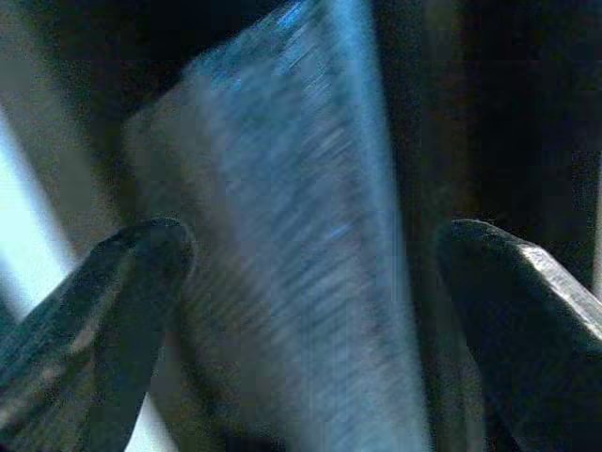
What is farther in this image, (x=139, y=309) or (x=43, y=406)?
(x=139, y=309)

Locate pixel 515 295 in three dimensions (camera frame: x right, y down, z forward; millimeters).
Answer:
(38, 13, 68)

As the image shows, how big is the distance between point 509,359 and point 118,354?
0.07 meters

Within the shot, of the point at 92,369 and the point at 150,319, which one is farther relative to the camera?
the point at 150,319

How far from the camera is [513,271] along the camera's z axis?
2.70 inches

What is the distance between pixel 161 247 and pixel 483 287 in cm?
6.8

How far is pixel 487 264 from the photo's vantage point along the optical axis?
7.6cm

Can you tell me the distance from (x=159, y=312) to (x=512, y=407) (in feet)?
0.24

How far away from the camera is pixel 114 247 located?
73 millimetres

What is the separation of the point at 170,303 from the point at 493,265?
0.234 feet

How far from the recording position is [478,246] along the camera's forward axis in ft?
0.26

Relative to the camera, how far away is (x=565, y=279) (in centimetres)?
6.3

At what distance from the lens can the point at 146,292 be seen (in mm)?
74

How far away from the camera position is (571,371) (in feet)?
0.19

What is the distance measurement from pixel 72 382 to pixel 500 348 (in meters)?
0.07

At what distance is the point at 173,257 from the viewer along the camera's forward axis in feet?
0.29

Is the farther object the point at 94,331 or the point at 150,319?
the point at 150,319

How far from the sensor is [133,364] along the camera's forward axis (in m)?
0.07

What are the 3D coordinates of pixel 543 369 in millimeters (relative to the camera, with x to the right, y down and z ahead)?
(40, 24, 62)

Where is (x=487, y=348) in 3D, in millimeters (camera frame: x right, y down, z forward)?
(38, 26, 77)
